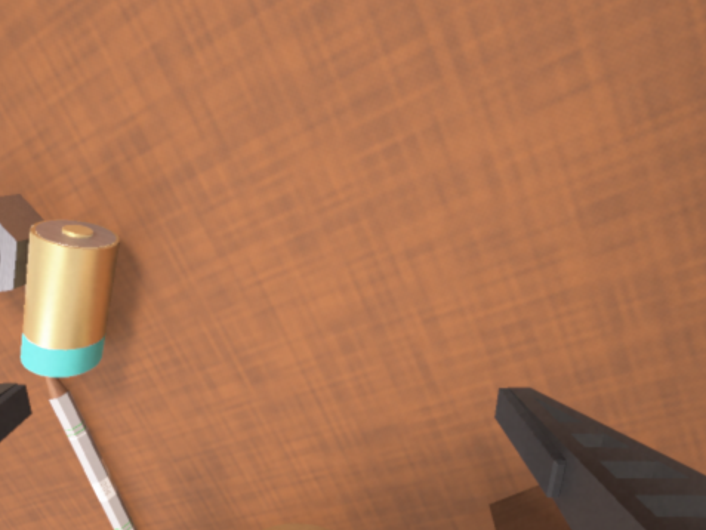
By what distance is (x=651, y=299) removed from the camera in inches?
5.13

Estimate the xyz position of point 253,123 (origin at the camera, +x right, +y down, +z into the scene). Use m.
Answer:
(-0.032, -0.045, 0.126)

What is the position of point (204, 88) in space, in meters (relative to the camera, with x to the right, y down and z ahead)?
(-0.047, -0.056, 0.124)

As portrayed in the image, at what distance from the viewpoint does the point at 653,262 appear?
0.418 feet

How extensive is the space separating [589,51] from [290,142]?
0.278 ft

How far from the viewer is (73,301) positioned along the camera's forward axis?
124mm

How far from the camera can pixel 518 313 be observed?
0.14 m

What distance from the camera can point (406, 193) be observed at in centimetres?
12.8

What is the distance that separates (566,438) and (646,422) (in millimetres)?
92

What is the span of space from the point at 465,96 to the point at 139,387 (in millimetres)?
160

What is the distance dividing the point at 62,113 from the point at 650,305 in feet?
0.65

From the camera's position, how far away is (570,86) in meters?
0.12

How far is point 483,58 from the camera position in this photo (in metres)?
0.12

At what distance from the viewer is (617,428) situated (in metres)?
0.14
